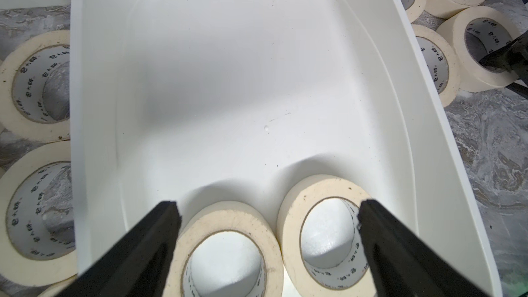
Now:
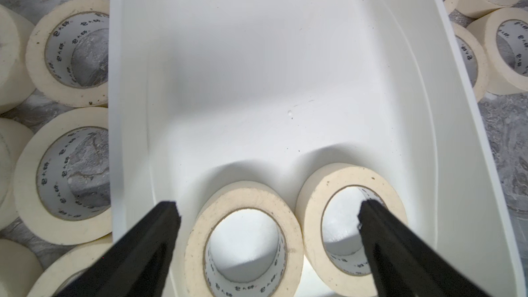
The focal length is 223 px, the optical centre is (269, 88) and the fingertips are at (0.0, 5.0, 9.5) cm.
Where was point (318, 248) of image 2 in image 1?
[297, 265]
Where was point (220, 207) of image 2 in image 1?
[196, 232]
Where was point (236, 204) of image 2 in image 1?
[213, 228]
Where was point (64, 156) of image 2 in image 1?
[37, 192]
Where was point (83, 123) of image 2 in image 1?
[53, 159]
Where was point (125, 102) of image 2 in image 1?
[88, 123]
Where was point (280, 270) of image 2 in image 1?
[261, 292]
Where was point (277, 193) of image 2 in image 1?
[256, 212]
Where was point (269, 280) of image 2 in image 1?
out of view
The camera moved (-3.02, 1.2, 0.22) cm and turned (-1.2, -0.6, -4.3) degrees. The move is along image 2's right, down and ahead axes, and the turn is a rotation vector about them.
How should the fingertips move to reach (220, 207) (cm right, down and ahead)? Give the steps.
Match in image 1: (196, 232)
Lens distortion: small
Corrected for the turn = (196, 232) rotated by (1.2, 0.6, 4.3) degrees = (189, 219)
Shift in x = 189 - 220 = -31 px
Pixels from centre = 189 - 269 = -80 px
Depth = (focal length * move right - pixels from centre * move ahead) / shift = (223 * (-3.02) - (-80) * 0.22) / (-31) = (-673.46 - (-17.6)) / (-31) = -655.86 / (-31) = 21.2 cm
Right of the camera ≈ -4.6 cm
Down from the camera ≈ 10.5 cm
From the fingertips = (right, down, depth) - fingertips = (-4.6, 10.5, 21.2) - (0.0, 5.0, 9.5) = (-4.6, 5.5, 11.7) cm
Between the fingers? no
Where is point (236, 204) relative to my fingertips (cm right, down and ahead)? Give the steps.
Match in image 1: (213, 228)
Lens distortion: small
Corrected for the turn = (213, 228) rotated by (1.2, 0.6, 4.3) degrees = (206, 217)
Shift in x = 206 - 236 = -30 px
Pixels from centre = 206 - 269 = -63 px
Depth = (focal length * move right - pixels from centre * move ahead) / shift = (223 * (-3.02) - (-63) * 0.22) / (-30) = (-673.46 - (-13.86)) / (-30) = -659.6 / (-30) = 22.0 cm
Right of the camera ≈ -3.2 cm
Down from the camera ≈ 10.7 cm
From the fingertips = (right, down, depth) - fingertips = (-3.2, 10.7, 22.0) - (0.0, 5.0, 9.5) = (-3.2, 5.7, 12.5) cm
Between the fingers? no
